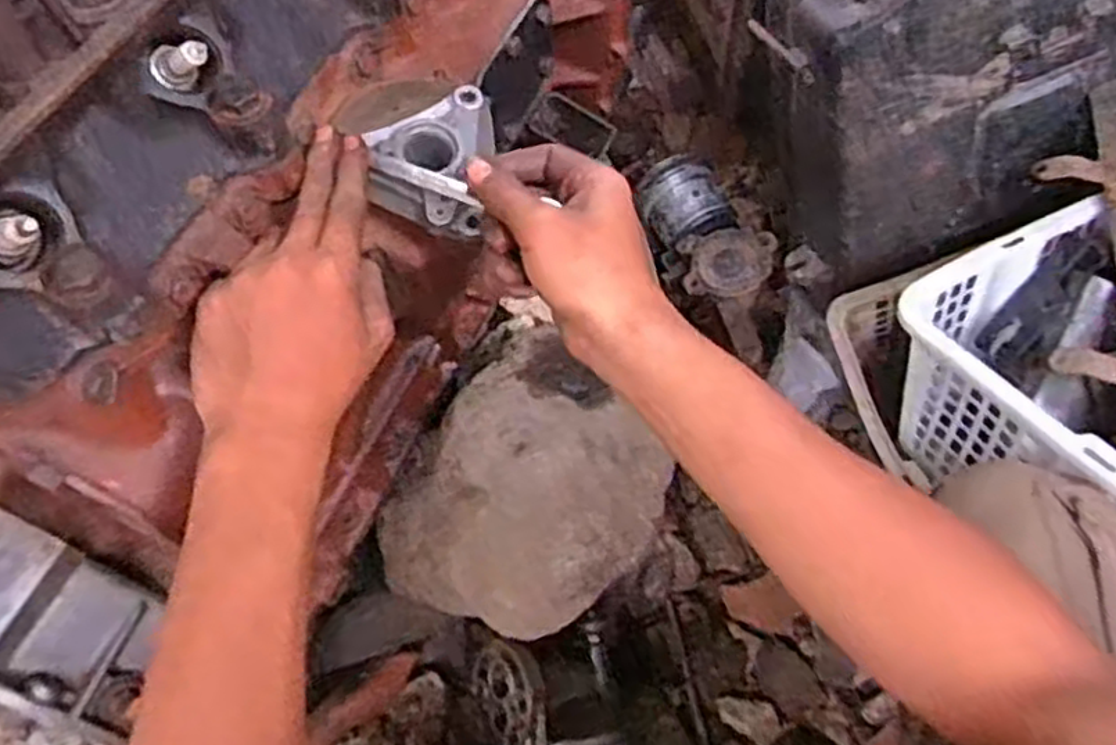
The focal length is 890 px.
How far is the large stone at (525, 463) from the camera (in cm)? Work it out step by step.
Endpoints: (392, 592), (602, 382)
True size ≈ 23.1 cm
Size in pixels = √((602 - 392)² + (592 - 382)²) = 297 px
Depth = focal length · true size / size in pixels = 890 · 23.1 / 297 = 69.2 cm
